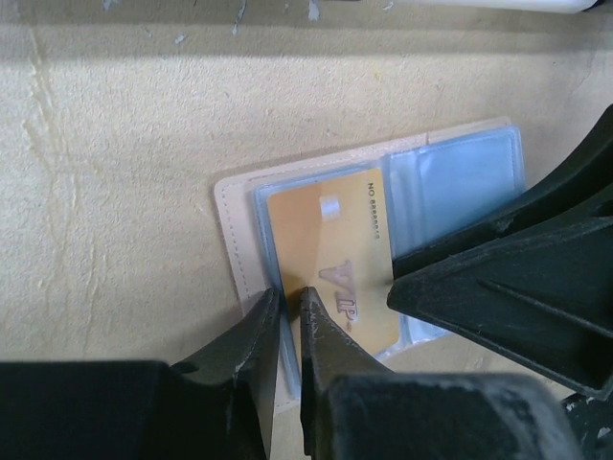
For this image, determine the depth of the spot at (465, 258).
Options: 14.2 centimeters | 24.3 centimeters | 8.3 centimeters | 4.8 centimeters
14.2 centimeters
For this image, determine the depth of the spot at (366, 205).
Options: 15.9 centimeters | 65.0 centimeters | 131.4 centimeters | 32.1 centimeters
15.9 centimeters
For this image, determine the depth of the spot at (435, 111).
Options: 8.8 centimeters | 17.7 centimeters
17.7 centimeters
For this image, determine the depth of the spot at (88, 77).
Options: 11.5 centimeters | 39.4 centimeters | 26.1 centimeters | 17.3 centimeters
11.5 centimeters
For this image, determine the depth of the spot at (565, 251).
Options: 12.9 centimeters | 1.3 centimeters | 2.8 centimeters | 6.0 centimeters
12.9 centimeters
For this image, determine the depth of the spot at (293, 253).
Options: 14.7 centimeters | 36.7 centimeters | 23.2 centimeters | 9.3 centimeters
14.7 centimeters
